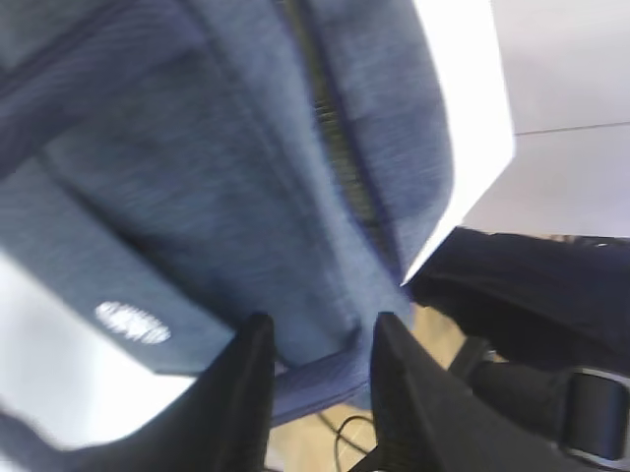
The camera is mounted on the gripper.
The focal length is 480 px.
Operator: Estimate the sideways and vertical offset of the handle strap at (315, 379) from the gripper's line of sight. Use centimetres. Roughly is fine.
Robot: left by 0, then down by 1
